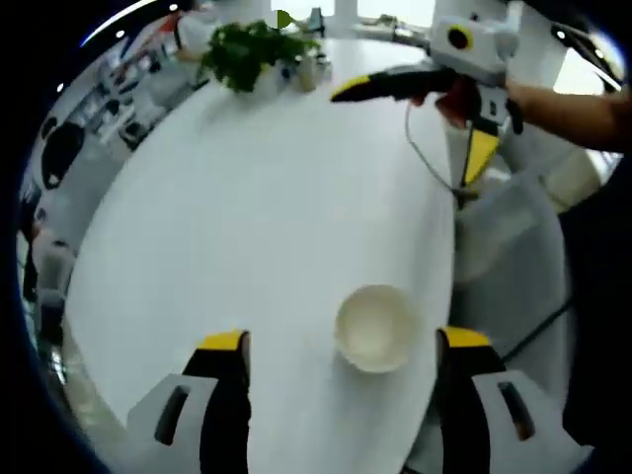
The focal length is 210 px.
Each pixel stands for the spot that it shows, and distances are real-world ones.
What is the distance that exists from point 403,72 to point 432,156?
26.7 cm

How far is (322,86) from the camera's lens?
56.2 centimetres

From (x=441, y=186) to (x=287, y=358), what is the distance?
0.387 metres

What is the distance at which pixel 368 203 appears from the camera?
0.340 m

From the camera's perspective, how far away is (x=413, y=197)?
34.4cm

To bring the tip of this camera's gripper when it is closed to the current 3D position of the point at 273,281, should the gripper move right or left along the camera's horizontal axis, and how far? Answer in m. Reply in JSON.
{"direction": "left", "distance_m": 0.088}

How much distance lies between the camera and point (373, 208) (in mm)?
335

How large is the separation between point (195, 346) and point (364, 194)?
0.376 metres

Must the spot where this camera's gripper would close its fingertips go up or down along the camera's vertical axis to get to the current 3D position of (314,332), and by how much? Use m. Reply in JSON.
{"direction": "down", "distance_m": 0.066}

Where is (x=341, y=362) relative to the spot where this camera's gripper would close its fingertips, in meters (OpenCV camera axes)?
(0.008, 0.102, 0.113)

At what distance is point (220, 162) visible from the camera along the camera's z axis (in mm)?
410

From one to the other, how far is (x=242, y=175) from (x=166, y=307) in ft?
0.978

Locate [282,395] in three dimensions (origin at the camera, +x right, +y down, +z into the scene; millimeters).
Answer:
(-71, 200, 217)

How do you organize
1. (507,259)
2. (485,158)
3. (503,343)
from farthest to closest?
(507,259), (503,343), (485,158)

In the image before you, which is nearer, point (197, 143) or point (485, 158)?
point (485, 158)

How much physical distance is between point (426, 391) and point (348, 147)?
0.451 m

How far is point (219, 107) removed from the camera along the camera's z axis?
0.563 meters

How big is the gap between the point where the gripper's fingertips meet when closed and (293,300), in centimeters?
16.4

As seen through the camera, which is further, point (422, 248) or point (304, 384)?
point (422, 248)

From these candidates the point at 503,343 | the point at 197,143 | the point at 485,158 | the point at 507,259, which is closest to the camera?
the point at 485,158

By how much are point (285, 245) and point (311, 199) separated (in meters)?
0.090

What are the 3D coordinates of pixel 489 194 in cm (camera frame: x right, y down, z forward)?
(24.4, -7.8, 26.6)

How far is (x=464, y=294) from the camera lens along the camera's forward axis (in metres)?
0.283

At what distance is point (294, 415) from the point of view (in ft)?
0.667

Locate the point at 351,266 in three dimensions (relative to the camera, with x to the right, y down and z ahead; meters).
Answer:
(0.020, 0.033, 0.295)

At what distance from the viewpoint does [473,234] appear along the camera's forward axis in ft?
0.967

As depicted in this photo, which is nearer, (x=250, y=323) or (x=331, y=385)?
(x=331, y=385)
